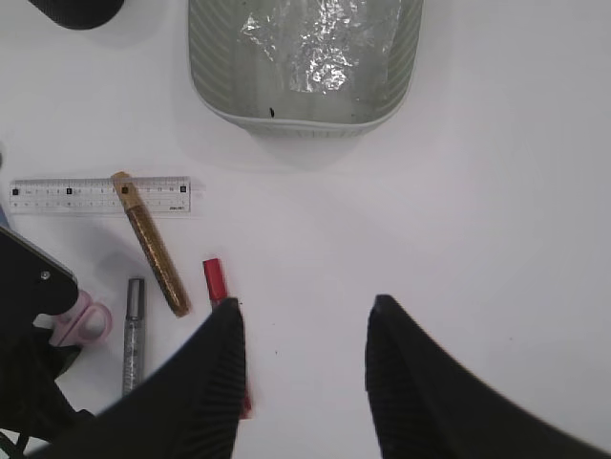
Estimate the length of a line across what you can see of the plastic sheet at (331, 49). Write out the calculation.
Actual size: about 10.8 cm
Endpoints: (261, 49), (389, 49)
Apparent size = 389 - 261 = 128 px
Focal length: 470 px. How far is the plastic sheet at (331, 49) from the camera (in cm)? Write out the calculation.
Depth = focal length * actual size / apparent size = 470 * 10.8 / 128 = 39.7 cm
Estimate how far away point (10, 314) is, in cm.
25.4
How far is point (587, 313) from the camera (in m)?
0.380
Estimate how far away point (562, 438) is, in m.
0.064
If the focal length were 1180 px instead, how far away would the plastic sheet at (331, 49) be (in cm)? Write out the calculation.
Depth = focal length * actual size / apparent size = 1180 * 10.8 / 128 = 99.6 cm
